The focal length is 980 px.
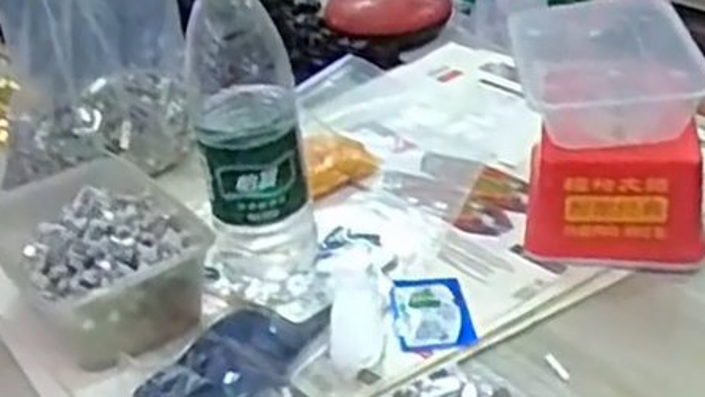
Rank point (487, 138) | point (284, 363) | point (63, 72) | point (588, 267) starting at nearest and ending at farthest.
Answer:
point (284, 363) → point (588, 267) → point (63, 72) → point (487, 138)

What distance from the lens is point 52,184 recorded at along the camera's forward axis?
0.68m

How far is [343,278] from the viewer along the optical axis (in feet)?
2.07

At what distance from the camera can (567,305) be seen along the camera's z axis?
61.1 cm

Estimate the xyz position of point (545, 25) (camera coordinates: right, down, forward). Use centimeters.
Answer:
(13.6, -12.2, 70.7)

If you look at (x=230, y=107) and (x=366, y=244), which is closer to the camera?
(x=230, y=107)

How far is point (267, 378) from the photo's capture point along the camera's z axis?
21.50 inches

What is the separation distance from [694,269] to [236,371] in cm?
30.6

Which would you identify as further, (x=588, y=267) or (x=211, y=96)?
(x=588, y=267)

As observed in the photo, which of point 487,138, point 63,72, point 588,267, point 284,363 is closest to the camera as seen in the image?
point 284,363

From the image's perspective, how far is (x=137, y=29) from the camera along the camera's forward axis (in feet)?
2.39

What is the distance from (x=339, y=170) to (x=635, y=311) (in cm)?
24.0

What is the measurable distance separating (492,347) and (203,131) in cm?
21.4

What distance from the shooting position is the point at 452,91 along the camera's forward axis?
846mm

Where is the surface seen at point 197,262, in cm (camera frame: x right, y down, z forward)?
(-9.3, 3.9, 58.3)

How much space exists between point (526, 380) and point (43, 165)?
382 millimetres

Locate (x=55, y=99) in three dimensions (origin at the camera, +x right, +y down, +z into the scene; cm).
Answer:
(-21.9, -7.3, 71.7)

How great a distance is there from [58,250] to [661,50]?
42.5 centimetres

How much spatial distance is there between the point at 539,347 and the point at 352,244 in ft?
0.49

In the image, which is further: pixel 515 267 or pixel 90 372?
pixel 515 267

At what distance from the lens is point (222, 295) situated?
638 millimetres

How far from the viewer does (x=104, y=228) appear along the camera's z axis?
591 mm

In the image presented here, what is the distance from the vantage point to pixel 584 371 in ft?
1.85
